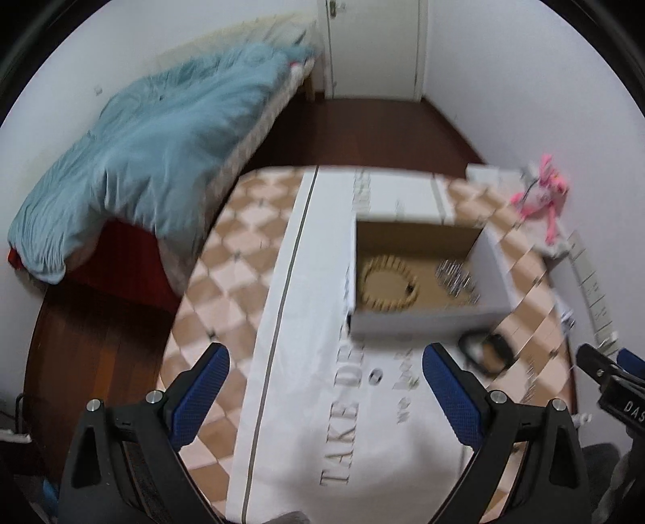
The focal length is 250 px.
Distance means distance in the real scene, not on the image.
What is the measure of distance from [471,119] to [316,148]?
102.8cm

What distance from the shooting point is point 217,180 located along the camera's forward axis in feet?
1.597

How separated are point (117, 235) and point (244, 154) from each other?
384 millimetres

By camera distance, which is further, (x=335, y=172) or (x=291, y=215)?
(x=335, y=172)

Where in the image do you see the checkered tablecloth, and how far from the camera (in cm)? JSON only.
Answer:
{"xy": [226, 258], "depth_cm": 34.6}

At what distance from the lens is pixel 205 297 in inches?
12.27

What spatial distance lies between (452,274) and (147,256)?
1.827ft

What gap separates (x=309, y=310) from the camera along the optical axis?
29.5 cm

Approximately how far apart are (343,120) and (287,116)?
48.1cm

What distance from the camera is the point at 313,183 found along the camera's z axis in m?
0.429

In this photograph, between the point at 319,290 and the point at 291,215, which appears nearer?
the point at 319,290

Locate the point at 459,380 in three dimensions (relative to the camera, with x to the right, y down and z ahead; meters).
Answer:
(0.051, 0.040, 0.076)

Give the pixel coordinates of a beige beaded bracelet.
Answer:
(389,288)

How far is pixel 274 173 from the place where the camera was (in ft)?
1.512

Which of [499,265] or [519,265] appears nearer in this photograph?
[499,265]

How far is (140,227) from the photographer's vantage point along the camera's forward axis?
0.366 metres

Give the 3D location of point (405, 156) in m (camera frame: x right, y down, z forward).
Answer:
(0.471, -0.679, 1.268)

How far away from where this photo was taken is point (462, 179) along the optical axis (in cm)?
114.7

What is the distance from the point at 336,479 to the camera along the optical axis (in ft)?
0.609
